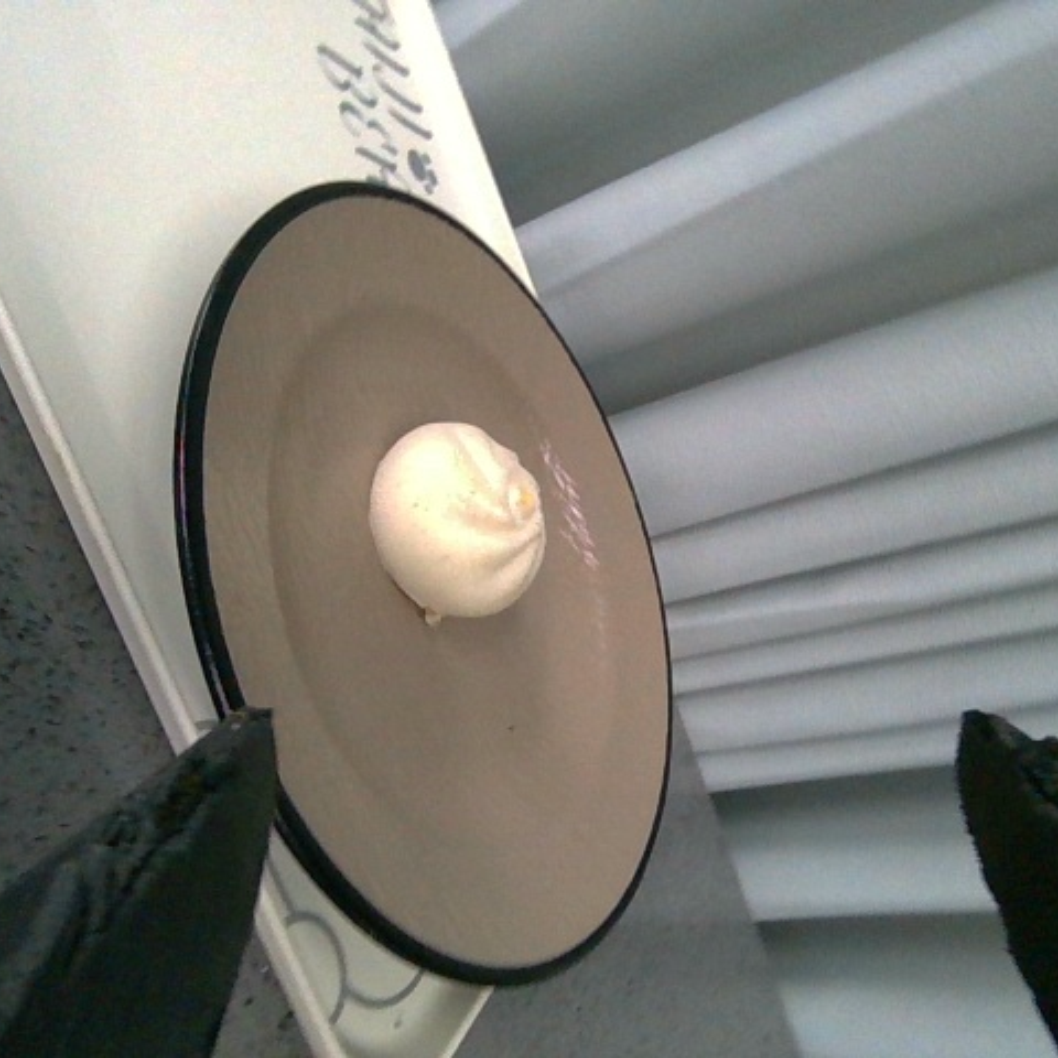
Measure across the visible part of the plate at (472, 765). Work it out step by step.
Physical size: about 20.3 cm
Edge pixels: (298, 195), (542, 976)
Size in the image = sqrt((542 - 298)^2 + (976 - 195)^2) = 818 px
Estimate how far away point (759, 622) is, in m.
0.434
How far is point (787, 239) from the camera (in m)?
0.385
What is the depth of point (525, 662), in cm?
30.1
